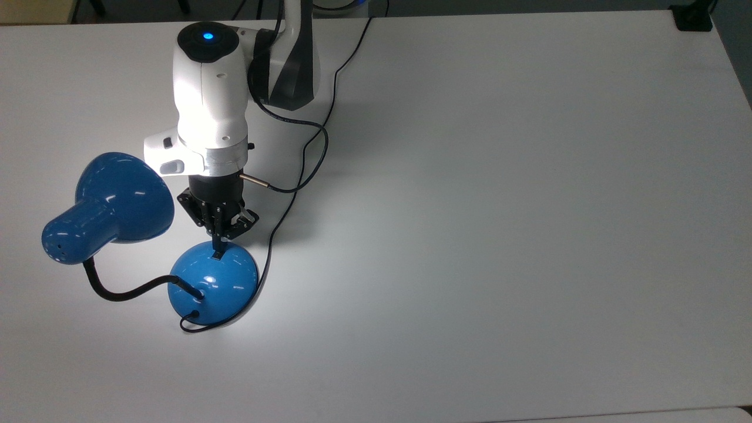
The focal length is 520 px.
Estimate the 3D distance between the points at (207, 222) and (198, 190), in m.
0.087
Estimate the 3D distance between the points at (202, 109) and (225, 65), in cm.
6.1
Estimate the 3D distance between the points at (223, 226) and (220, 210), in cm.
4.0
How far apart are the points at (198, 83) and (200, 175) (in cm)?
15.1
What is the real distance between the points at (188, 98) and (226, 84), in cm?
4.8
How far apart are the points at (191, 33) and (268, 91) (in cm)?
12.8
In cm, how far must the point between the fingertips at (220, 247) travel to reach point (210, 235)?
3.0
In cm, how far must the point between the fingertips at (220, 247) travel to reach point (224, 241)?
3.0
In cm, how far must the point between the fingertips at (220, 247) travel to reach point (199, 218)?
6.7
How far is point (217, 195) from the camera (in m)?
0.720
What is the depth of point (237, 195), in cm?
74.7
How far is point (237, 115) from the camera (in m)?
0.648
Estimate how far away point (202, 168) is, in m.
0.676
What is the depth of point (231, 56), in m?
0.598
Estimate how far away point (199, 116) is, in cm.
62.5
